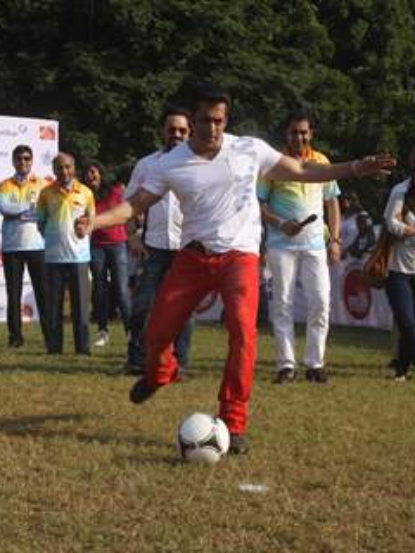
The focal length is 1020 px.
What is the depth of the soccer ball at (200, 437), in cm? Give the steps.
Edge pixels: (177, 437), (230, 437)
Real span ≈ 26.4 cm
Apparent span = 230 − 177 = 53 px
Distance from the camera = focal length × real span / apparent span = 1020 × 26.4 / 53 = 508.1 cm
